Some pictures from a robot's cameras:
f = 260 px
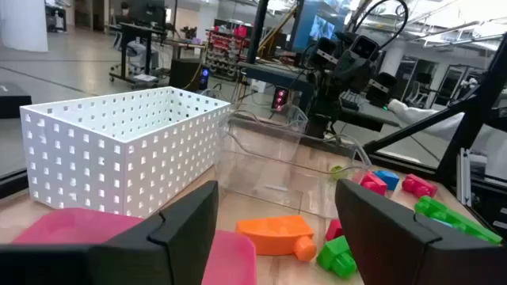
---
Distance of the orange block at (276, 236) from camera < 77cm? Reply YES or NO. YES
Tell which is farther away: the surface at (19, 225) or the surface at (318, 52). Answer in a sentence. Of the surface at (19, 225) and the surface at (318, 52), the one with the larger depth is the surface at (318, 52).
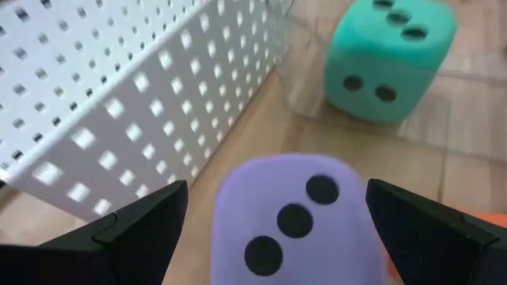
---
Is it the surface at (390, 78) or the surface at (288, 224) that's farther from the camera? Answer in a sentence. Given the surface at (390, 78) and the surface at (288, 224), the farther one from the lens is the surface at (390, 78).
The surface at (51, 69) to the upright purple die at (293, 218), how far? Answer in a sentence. Measured in 3D, the distance from the surface at (51, 69) to the upright purple die at (293, 218) is 23.7cm.
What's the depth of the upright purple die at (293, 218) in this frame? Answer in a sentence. The upright purple die at (293, 218) appears at a camera distance of 12.4cm.
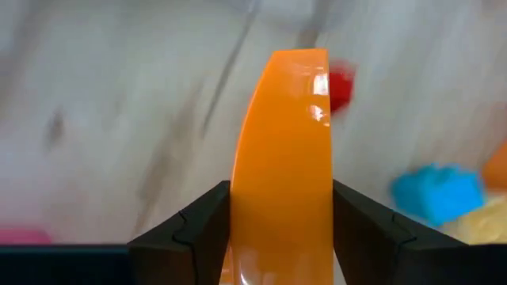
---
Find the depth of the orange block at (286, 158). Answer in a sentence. The distance from the camera to the orange block at (286, 158) is 9.1cm.
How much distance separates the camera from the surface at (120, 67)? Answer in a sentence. The distance between the lens and the surface at (120, 67) is 16.0cm.
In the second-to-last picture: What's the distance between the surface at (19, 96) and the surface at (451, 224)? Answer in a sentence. The surface at (451, 224) lies at a distance from the surface at (19, 96) of about 28.3cm.
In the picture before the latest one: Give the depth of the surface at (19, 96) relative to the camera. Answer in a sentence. The estimated depth of the surface at (19, 96) from the camera is 20.3cm.
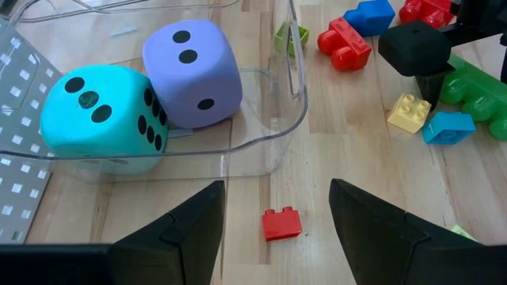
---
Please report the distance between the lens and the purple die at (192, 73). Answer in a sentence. The distance between the lens and the purple die at (192, 73) is 22.4cm.
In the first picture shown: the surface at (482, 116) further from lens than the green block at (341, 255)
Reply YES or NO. YES
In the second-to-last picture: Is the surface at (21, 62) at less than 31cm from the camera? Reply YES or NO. YES
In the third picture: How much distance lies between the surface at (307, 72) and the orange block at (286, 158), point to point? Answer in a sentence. Going straight from the surface at (307, 72) to the orange block at (286, 158) covers 3.4cm.
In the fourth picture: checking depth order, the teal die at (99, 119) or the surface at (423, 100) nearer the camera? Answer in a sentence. Of the surface at (423, 100) and the teal die at (99, 119), the one nearer the lens is the teal die at (99, 119).
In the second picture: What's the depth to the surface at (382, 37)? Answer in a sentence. The camera sees the surface at (382, 37) at a depth of 18.7cm.
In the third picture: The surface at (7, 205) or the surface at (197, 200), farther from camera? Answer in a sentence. Seen from the camera, of the surface at (7, 205) and the surface at (197, 200) the further one is the surface at (7, 205).
